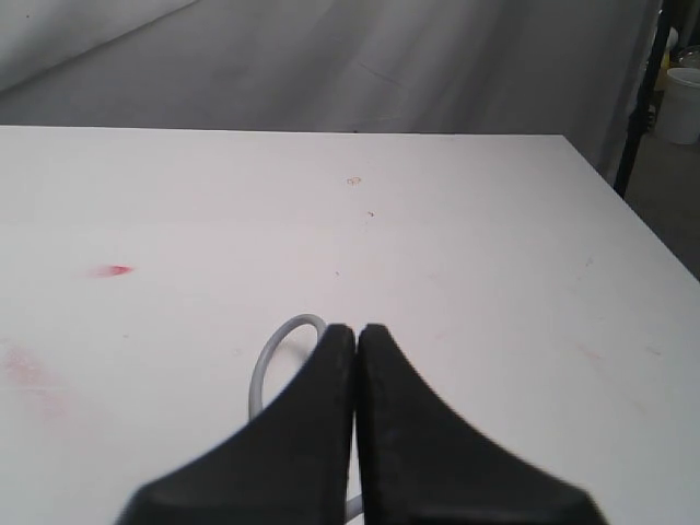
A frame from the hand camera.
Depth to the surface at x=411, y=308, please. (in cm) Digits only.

43

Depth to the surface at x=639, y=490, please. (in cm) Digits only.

31

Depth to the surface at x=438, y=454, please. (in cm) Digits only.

7

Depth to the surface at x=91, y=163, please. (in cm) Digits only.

60

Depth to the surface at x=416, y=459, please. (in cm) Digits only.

6

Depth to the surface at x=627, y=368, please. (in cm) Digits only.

39

